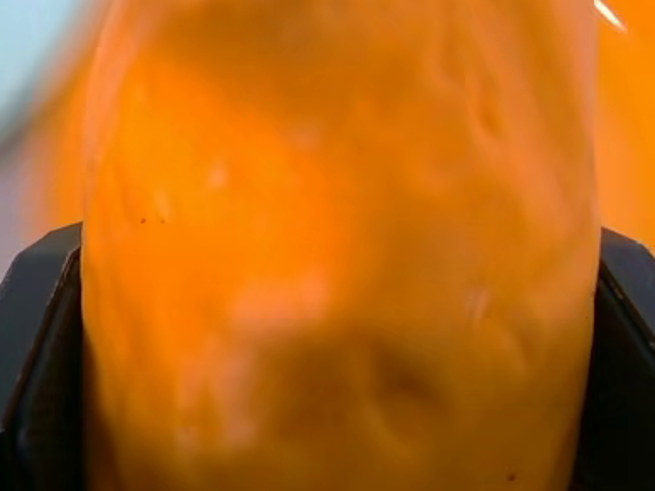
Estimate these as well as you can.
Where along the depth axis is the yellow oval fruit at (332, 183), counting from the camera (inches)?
2.3
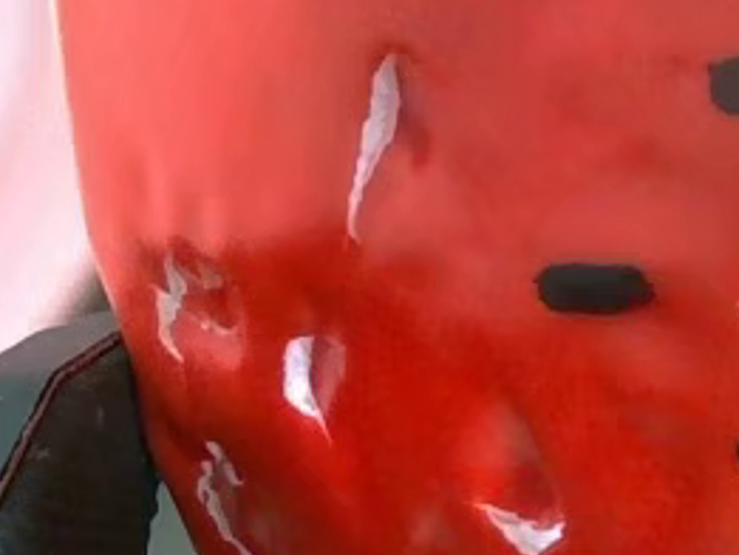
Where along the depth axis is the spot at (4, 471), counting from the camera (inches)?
2.8
